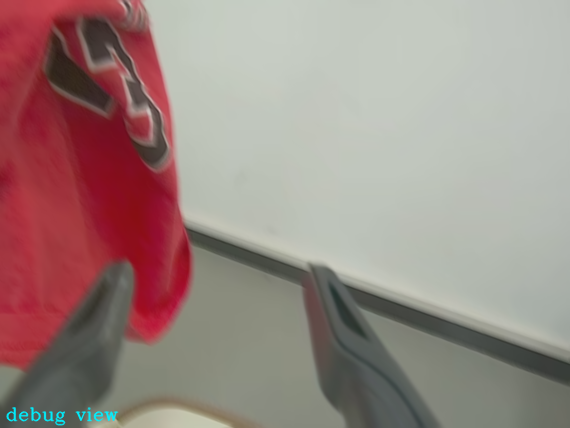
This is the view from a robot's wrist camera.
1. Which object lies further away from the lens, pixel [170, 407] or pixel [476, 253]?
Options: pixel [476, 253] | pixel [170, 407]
pixel [476, 253]
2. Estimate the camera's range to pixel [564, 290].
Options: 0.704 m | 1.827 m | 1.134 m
0.704 m
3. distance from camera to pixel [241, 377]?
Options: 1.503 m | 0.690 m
0.690 m
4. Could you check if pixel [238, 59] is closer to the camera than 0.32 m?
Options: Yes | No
No
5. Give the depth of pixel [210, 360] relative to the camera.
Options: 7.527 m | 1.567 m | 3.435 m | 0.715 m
0.715 m
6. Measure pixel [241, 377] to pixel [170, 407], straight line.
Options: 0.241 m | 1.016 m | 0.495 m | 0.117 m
0.241 m
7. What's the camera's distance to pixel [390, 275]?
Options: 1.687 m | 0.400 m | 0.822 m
0.822 m
